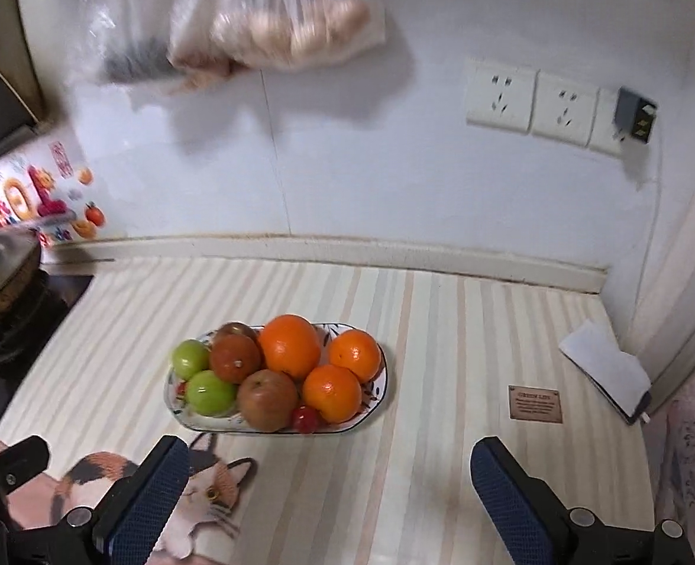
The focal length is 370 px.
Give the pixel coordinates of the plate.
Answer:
(379,392)

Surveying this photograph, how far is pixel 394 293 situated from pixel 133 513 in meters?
0.51

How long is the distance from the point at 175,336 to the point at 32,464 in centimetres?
42.7

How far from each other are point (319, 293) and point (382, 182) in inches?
7.71

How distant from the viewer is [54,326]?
0.56 m

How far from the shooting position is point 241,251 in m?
0.64

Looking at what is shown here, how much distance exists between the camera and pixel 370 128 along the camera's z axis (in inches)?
18.53

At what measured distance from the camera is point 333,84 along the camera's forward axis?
435mm

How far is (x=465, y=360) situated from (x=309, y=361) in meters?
0.21

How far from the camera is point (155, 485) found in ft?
0.27

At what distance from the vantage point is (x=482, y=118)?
1.395 feet

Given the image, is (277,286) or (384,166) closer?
(384,166)

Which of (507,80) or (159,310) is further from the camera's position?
(159,310)

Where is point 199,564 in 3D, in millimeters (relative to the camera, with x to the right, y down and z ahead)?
(-151, 282, 268)

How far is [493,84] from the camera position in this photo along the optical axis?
0.39 meters

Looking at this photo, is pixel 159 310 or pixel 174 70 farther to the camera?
pixel 159 310

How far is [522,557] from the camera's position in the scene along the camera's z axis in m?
0.07

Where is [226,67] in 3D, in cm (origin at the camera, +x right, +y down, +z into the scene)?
(-13.8, -26.6, 37.1)
